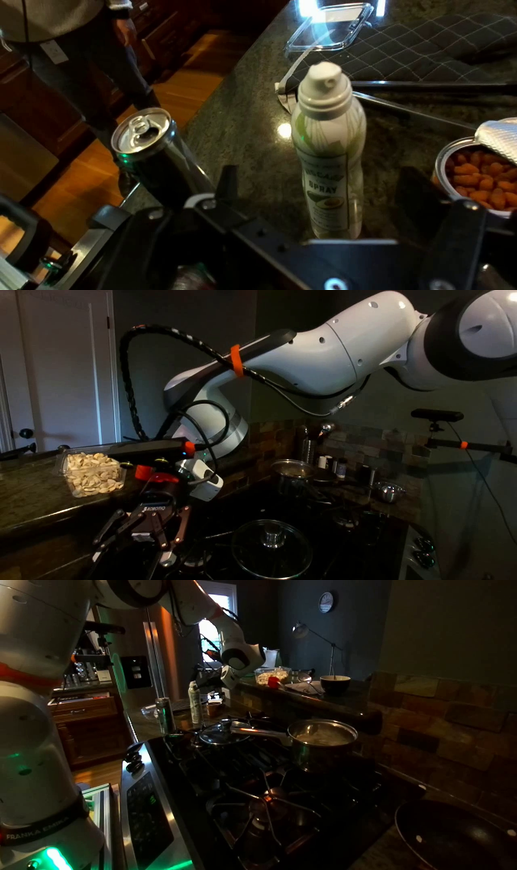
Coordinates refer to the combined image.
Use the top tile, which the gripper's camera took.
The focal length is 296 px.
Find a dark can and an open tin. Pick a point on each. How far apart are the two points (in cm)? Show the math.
Dark can: pixel (170, 173), depth ~ 27.3 cm
Open tin: pixel (440, 165), depth ~ 28.6 cm
Offset across the image ~ 25.7 cm
Depth offset = 28.6 - 27.3 = 1.3 cm
Total distance = sqrt(offset across the image**2 + depth offset**2) = sqrt(25.7**2 + 1.3**2) = 25.7 cm
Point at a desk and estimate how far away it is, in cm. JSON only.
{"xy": [250, 117], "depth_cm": 47.5}
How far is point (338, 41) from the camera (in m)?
0.531
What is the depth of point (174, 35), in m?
2.381
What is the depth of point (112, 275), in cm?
8.1
